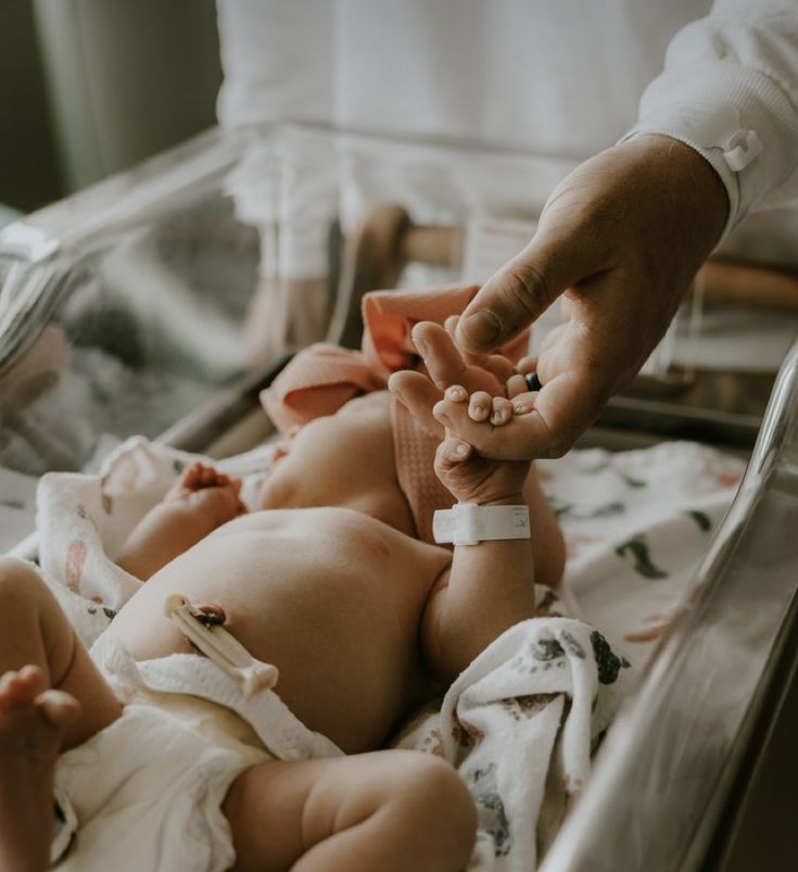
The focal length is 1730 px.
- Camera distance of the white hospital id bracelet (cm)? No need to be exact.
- 69 centimeters
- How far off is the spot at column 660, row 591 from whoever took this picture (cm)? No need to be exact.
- 81 centimeters
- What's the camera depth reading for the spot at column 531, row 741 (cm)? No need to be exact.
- 65 centimeters
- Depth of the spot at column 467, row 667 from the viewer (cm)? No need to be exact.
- 69 centimeters
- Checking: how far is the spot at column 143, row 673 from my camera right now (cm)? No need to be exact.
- 64 centimeters
